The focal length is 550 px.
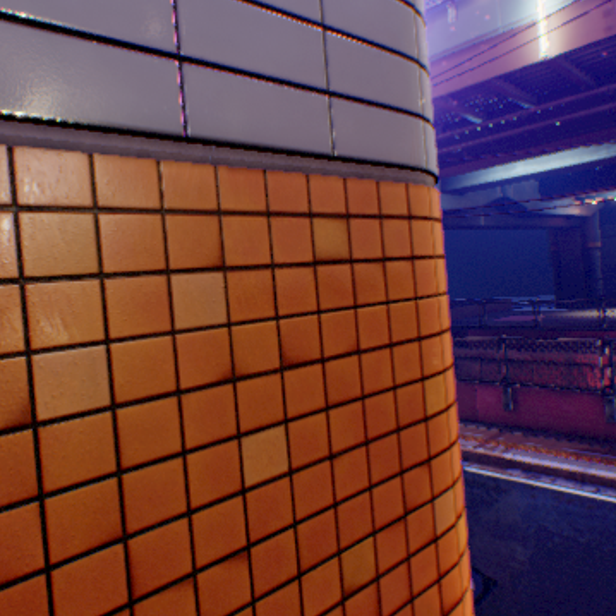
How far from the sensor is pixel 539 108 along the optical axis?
58.8 feet

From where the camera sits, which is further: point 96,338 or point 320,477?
point 320,477

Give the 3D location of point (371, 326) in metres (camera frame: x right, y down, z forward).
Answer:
(0.27, 0.08, 2.44)

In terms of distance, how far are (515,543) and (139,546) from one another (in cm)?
845

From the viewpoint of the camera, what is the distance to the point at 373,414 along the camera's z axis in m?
2.44

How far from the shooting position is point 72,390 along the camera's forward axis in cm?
151

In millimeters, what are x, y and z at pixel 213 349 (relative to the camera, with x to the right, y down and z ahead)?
(-325, 138, 1852)

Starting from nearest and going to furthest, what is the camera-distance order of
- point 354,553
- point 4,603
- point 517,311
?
point 4,603
point 354,553
point 517,311

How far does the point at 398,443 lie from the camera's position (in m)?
2.56

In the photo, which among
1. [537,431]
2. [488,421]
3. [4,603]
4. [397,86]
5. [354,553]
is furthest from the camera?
[488,421]

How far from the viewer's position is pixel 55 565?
1.47m

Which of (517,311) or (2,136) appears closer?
(2,136)

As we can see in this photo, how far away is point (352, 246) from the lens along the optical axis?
2.37 m

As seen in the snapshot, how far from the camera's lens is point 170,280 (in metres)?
1.74

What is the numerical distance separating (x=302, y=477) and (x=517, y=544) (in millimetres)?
7825

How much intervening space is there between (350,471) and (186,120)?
1.52m

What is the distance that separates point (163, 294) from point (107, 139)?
502 mm

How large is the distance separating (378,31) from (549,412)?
12.6 meters

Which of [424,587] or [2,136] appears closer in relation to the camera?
[2,136]

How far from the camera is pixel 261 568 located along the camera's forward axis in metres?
1.98

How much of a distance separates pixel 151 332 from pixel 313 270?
0.75 m

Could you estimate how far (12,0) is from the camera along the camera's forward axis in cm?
141

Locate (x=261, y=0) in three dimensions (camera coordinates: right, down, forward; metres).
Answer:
(-0.18, -1.17, 2.04)
